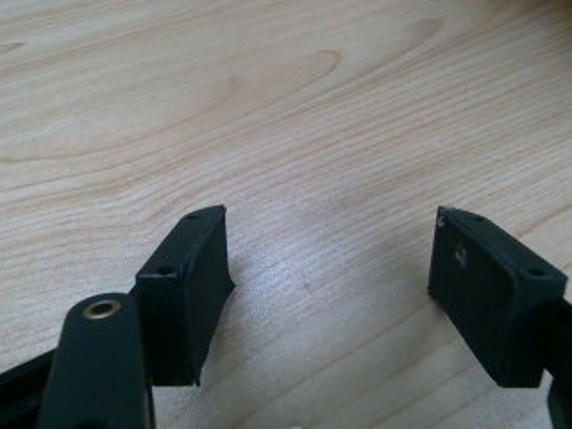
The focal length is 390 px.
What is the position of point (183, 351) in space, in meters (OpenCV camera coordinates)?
(-0.019, 0.025, 0.070)

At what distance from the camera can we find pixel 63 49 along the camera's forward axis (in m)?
0.16

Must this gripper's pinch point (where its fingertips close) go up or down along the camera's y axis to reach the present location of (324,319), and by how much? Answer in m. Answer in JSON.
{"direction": "down", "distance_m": 0.020}

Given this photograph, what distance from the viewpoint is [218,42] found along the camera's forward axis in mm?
162

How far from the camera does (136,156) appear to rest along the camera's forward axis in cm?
13.1

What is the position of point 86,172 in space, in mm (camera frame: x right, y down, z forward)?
(-65, -14, 128)

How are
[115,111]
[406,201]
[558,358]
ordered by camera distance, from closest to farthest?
[558,358] → [406,201] → [115,111]

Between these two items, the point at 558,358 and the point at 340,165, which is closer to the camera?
the point at 558,358

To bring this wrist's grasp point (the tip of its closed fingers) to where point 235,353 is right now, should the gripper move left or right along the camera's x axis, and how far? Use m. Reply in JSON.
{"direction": "left", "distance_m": 0.024}

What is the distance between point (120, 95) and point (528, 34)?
0.17m

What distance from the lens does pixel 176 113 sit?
14.1 centimetres

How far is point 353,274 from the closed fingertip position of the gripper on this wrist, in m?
0.01

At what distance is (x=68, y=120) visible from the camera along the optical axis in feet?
0.46

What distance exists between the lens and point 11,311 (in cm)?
10.5

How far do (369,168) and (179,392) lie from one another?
0.09 meters

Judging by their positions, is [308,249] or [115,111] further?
[115,111]

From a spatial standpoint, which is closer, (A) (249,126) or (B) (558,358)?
(B) (558,358)

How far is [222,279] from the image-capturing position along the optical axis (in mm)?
96

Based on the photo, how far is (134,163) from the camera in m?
0.13

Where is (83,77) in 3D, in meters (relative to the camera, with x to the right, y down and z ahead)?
(-0.079, -0.053, 0.152)

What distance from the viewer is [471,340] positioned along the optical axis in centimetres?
7.7

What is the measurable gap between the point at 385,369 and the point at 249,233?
0.05 metres

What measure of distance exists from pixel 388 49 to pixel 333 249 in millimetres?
95

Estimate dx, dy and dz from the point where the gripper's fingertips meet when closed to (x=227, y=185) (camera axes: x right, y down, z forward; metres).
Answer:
(-0.030, -0.017, 0.012)

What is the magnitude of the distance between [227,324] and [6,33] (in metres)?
0.16

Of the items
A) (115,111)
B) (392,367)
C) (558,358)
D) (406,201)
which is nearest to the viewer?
(558,358)

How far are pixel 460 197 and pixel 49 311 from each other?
0.12 metres
